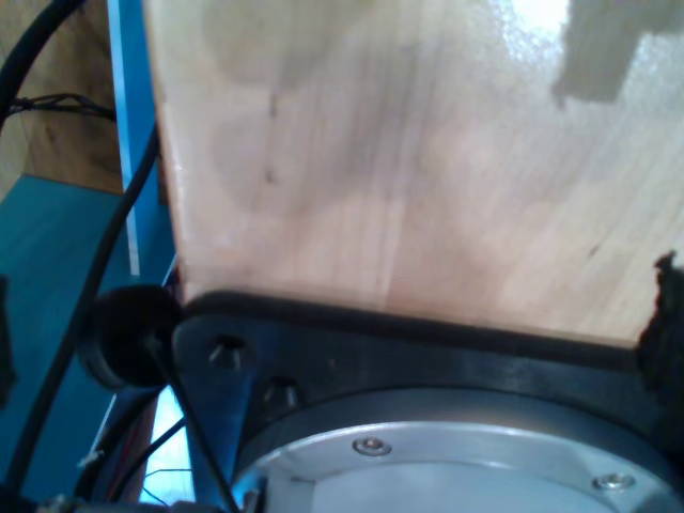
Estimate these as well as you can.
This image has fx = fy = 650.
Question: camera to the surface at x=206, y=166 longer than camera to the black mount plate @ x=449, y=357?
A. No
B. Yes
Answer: A. No

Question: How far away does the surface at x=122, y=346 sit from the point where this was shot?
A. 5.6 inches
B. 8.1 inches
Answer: A. 5.6 inches

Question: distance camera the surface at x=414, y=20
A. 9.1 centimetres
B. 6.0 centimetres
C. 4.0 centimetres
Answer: A. 9.1 centimetres

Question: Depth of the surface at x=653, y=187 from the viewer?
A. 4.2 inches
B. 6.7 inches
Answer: A. 4.2 inches

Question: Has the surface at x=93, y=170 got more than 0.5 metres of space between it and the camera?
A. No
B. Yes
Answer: B. Yes

